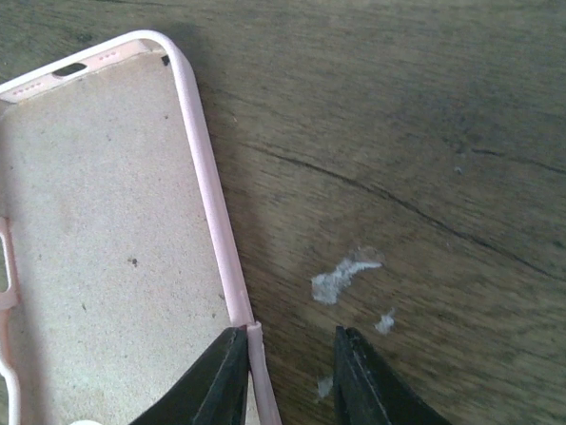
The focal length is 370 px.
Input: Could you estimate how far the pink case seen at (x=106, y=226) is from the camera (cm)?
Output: 11.6 cm
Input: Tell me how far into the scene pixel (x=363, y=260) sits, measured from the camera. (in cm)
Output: 9.9 cm
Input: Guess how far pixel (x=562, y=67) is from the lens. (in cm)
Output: 9.3 cm
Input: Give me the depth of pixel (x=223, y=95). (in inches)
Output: 4.5 in
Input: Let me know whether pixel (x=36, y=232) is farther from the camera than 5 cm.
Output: yep
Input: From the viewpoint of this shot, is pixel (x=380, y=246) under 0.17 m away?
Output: yep
